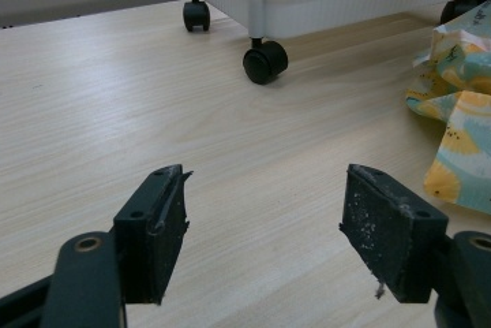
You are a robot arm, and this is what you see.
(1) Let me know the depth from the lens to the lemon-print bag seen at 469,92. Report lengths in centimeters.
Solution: That's 17.4 centimeters.
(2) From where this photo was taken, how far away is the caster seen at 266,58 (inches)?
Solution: It's roughly 11.1 inches from the lens.
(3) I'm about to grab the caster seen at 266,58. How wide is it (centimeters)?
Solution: Somewhere near 4.3 centimeters.
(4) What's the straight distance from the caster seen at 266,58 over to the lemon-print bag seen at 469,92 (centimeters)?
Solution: Best guess: 16.5 centimeters.
